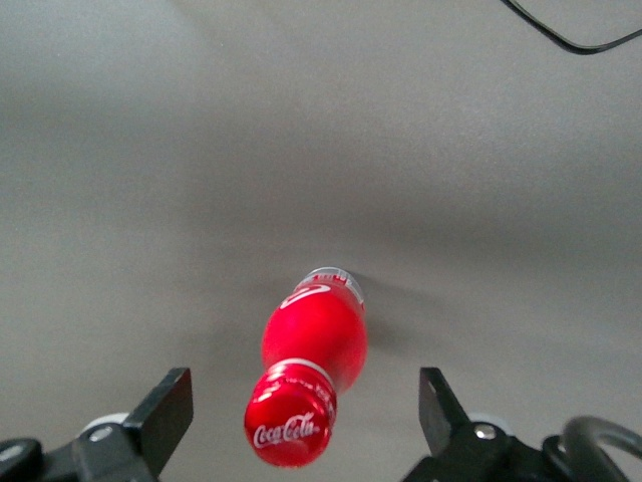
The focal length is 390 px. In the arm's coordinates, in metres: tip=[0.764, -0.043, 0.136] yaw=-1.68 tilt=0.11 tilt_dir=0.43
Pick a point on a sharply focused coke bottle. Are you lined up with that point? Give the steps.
Sharply focused coke bottle: at (315, 338)
Where the gripper would land: (301, 374)
Error right in the picture ≈ 0.006 m
Error up in the picture ≈ 0.016 m
Picture right, in the arm's axes = (cos(yaw), sin(yaw)) = (cos(-1.68), sin(-1.68)) = (-0.109, -0.994)
Picture up, in the arm's axes = (-sin(yaw), cos(yaw)) = (0.994, -0.109)
Move = error right × picture right + error up × picture up = 0.006 × (-0.109, -0.994) + 0.016 × (0.994, -0.109) = (0.015, -0.008) m
Target = tip + move = (0.764, -0.043) + (0.015, -0.008) = (0.779, -0.051) m
Length of the move = √(0.015² + (-0.008)²) = 0.017 m
Lined up (within 0.02 m)? 0.017 < 0.02, so yes
